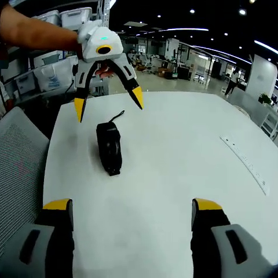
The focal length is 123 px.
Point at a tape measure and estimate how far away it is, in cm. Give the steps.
Location: (109, 146)
Edges: (97, 142), (120, 143)
Apparent size = sqrt((120 - 97)^2 + (143 - 142)^2) = 23 px
Physical size ≈ 4.6 cm
Depth = focal length * physical size / apparent size = 123 * 4.6 / 23 = 24.6 cm
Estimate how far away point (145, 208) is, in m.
0.21
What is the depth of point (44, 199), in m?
0.19
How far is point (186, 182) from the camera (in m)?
0.25
